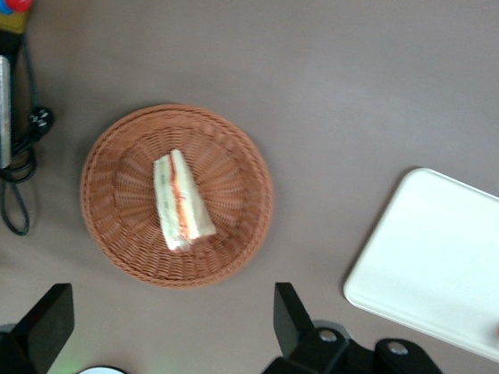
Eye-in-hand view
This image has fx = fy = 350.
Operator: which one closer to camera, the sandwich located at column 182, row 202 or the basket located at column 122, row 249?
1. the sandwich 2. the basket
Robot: 1
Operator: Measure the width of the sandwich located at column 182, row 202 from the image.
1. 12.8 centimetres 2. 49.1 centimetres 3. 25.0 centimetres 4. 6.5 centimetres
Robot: 4
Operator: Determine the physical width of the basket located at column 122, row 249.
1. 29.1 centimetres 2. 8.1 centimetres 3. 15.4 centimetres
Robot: 1
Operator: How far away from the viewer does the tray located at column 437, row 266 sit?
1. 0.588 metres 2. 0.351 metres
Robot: 1
